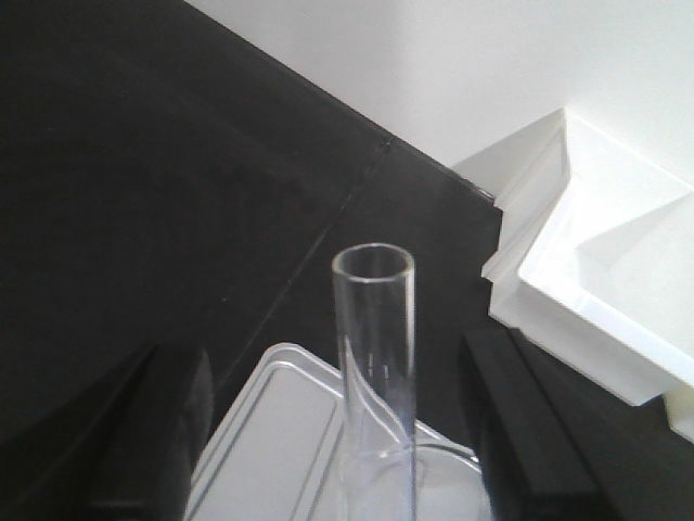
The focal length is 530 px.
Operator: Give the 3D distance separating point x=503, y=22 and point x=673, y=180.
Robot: 0.227m
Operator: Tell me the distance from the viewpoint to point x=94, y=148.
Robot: 0.355m
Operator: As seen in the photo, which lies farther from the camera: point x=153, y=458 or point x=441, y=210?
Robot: point x=441, y=210
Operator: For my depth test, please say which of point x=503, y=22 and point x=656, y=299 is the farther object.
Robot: point x=503, y=22
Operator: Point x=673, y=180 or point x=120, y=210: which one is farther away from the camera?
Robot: point x=673, y=180
